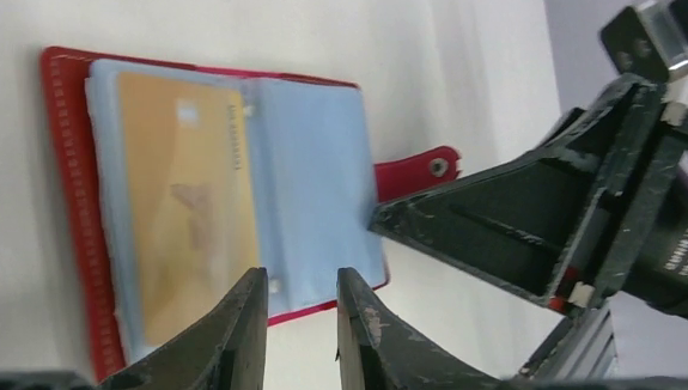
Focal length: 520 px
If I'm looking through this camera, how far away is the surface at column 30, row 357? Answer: 135 millimetres.
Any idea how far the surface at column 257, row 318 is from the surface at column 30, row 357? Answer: 72 millimetres.
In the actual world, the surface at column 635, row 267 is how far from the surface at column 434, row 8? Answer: 215 millimetres.
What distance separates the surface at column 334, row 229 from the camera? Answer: 228 millimetres.
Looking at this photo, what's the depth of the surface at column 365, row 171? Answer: 252 millimetres.
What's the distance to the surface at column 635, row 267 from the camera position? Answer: 225 millimetres.
